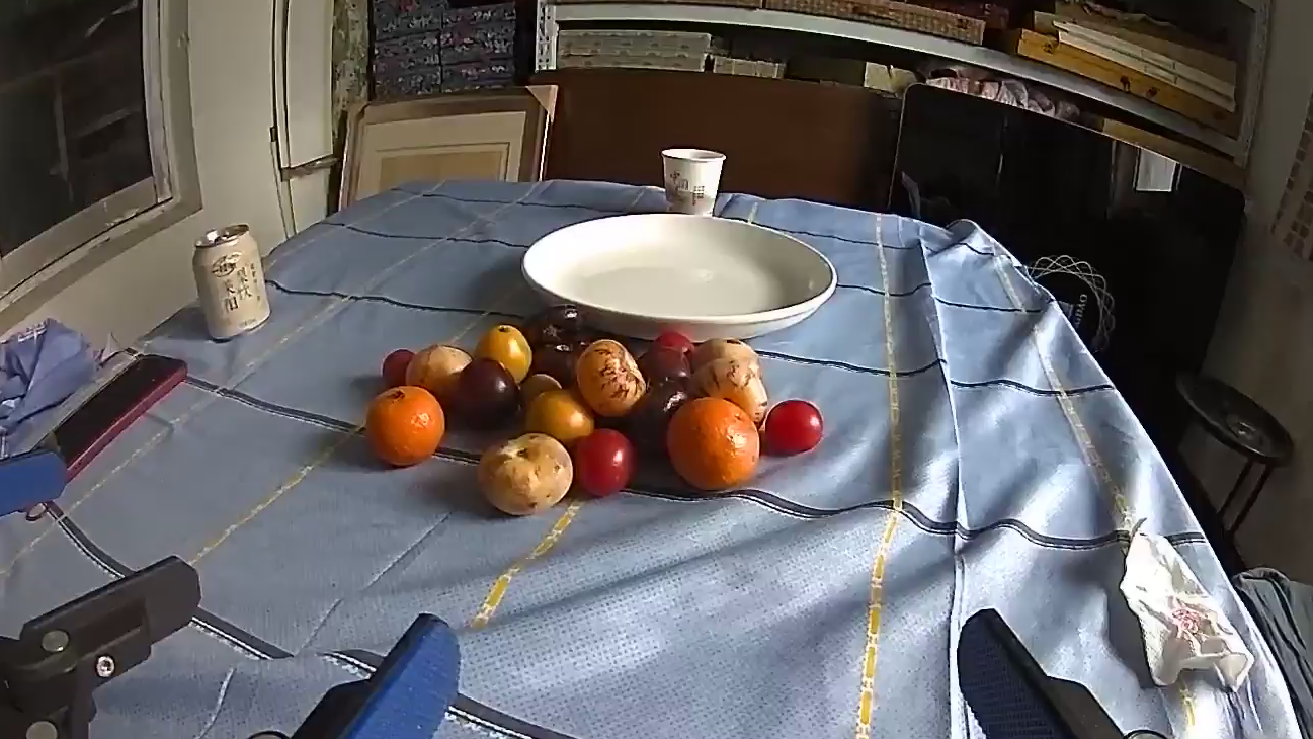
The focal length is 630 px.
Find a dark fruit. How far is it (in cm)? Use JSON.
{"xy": [484, 395], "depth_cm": 33.0}
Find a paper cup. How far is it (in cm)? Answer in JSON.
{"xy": [692, 171], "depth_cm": 65.3}
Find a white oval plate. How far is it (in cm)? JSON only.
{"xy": [704, 275], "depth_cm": 54.3}
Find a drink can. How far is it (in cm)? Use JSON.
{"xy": [231, 284], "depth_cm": 39.5}
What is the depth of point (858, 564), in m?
0.27
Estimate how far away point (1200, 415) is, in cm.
107.6
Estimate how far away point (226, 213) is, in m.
1.14
